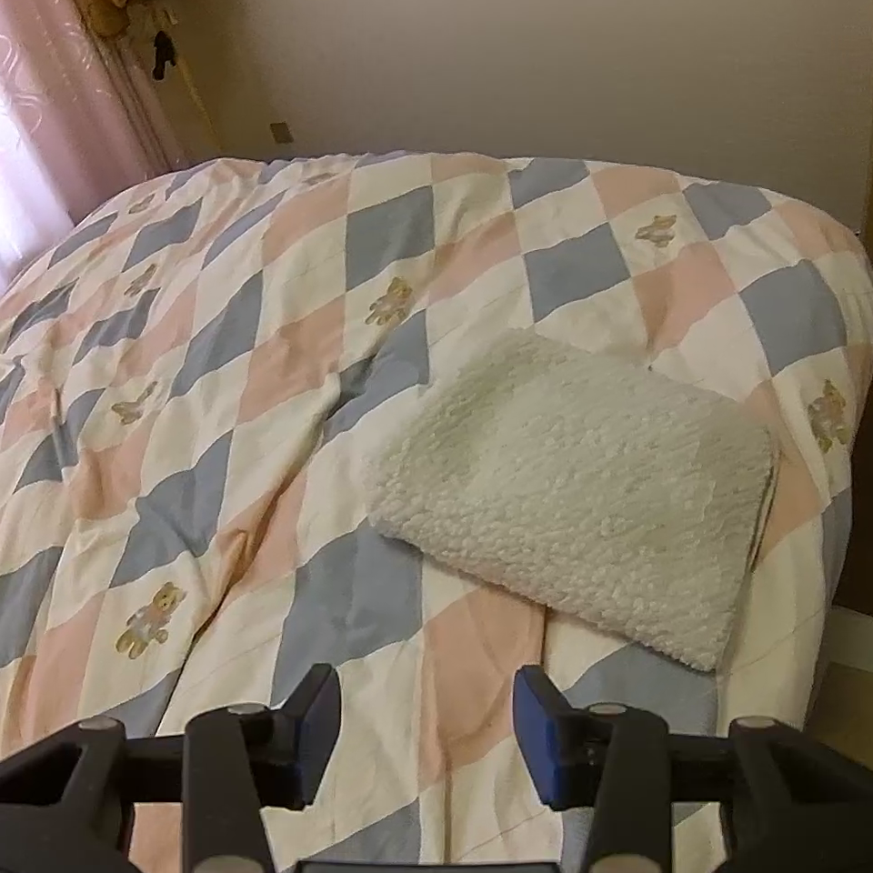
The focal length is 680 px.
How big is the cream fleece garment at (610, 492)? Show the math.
Real span: about 28.7 cm
Edge pixels: (414, 413), (757, 552)
Span in pixels = sqrt((757 - 414)^2 + (552 - 413)^2) = 370 px
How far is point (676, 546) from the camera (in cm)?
44.7
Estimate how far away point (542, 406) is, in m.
0.544
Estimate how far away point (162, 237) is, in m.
1.130
